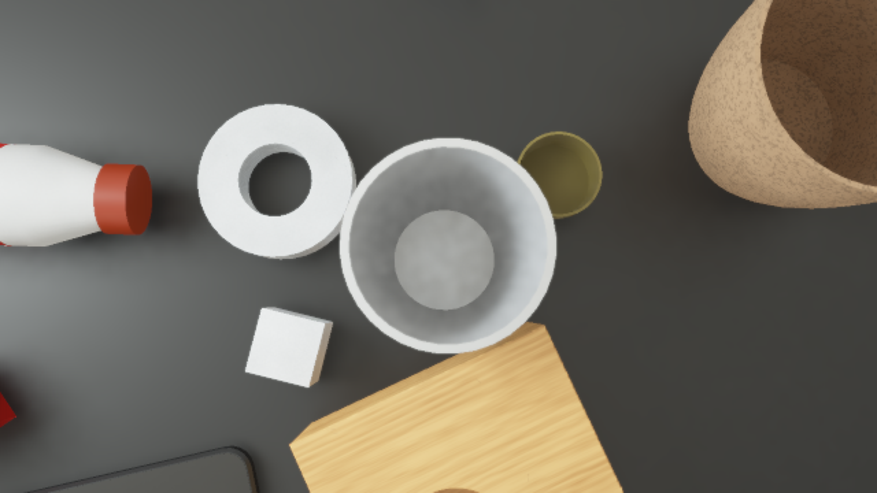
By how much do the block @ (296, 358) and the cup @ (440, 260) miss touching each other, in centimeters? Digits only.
2.8

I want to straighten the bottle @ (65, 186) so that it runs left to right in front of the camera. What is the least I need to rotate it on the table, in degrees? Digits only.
2

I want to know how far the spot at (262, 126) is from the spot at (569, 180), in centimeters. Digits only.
13.8

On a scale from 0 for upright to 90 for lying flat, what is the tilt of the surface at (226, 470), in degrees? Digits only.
90

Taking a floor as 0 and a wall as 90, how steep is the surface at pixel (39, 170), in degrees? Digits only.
31

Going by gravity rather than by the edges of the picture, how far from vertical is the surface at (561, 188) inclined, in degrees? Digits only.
90

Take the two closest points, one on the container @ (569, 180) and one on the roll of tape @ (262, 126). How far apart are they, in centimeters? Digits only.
7.0

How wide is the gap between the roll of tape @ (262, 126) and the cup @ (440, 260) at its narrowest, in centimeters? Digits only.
2.0

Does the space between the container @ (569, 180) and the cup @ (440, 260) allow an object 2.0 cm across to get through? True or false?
false

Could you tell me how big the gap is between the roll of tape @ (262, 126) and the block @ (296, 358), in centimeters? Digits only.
2.2

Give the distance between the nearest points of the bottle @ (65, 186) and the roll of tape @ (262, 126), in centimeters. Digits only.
2.4

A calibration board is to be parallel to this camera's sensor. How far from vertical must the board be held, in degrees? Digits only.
86

